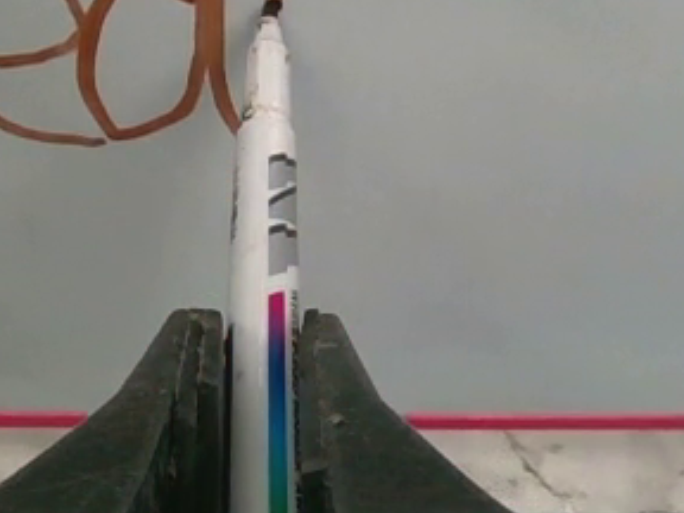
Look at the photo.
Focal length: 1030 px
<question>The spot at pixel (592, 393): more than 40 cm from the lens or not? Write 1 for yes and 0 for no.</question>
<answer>0</answer>
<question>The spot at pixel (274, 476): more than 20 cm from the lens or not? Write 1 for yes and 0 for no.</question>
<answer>0</answer>
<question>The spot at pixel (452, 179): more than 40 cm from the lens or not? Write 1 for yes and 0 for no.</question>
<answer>0</answer>
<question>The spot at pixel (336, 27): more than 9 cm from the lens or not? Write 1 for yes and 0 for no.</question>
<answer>1</answer>
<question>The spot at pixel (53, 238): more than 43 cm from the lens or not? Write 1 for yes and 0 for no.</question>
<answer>0</answer>
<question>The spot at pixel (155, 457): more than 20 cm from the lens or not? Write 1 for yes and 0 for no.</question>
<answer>0</answer>
